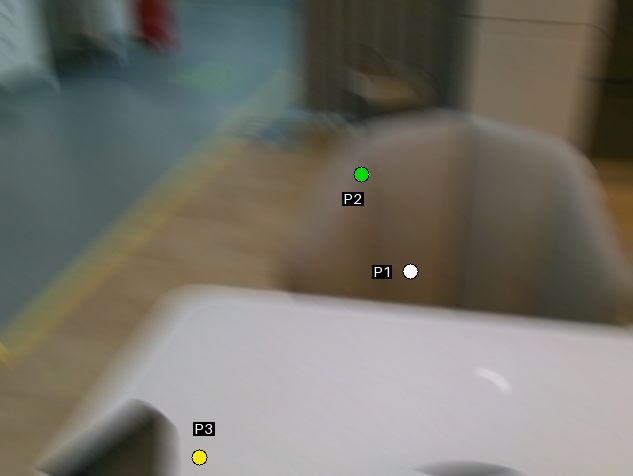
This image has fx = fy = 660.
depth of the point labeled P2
About 0.928 m.
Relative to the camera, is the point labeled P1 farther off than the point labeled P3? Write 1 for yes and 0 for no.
1
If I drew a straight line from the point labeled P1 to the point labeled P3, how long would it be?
About 0.458 m.
